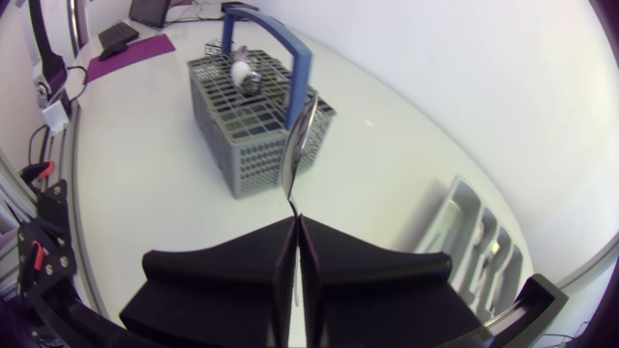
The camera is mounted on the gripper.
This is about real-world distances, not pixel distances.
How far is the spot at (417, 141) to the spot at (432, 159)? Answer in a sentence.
The actual distance between the spot at (417, 141) and the spot at (432, 159) is close to 6.4 cm.
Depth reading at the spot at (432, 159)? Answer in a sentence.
The photo places the spot at (432, 159) at a depth of 47.3 cm.
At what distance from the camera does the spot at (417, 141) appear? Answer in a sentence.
The camera is separated from the spot at (417, 141) by 50.7 cm.
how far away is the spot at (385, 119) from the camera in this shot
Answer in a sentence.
The z-distance from the camera to the spot at (385, 119) is 53.3 cm.
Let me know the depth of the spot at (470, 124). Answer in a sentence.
The spot at (470, 124) lies at roughly 52.4 cm from the camera.
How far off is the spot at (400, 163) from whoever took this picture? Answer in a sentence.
Measured from the camera, the spot at (400, 163) is 43.3 cm away.
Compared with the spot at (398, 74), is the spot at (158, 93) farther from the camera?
no
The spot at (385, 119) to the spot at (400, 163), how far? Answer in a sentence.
The spot at (385, 119) and the spot at (400, 163) sit about 15.3 cm from each other.
